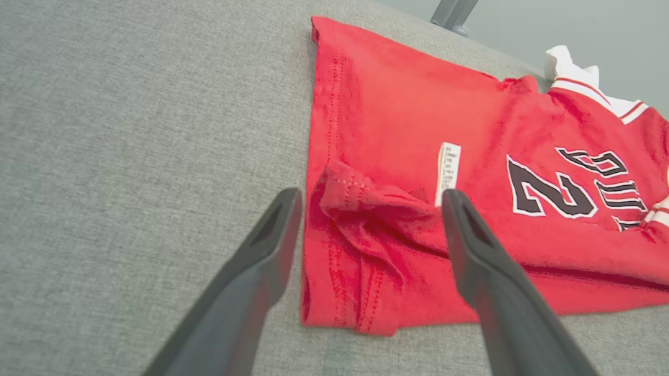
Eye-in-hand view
Compared with point (273, 155), is point (147, 293) farther from the camera? Answer yes or no.
Answer: no
I need to know: is point (124, 43) nearer the camera than point (361, 333) is? Answer yes or no.
Answer: no
I need the actual distance from point (147, 293) to point (124, 43), not the on-screen one. Reply in plain English.
Answer: The real-world distance between point (147, 293) and point (124, 43) is approximately 0.149 m.
Estimate depth: point (521, 165). Reply in plain English.
Answer: From the lens, point (521, 165) is about 0.249 m away.
What's the distance from my viewpoint to point (617, 353)? Reply in plain English.
Answer: Looking through the camera, point (617, 353) is about 0.195 m away.
Need depth of point (449, 99) from the camera. Reply in plain English.
Answer: Point (449, 99) lies at roughly 0.267 m from the camera.
Can you measure point (521, 165) to point (617, 353)? Reply in plain English.
Answer: The estimated distance from point (617, 353) to point (521, 165) is 0.132 m.
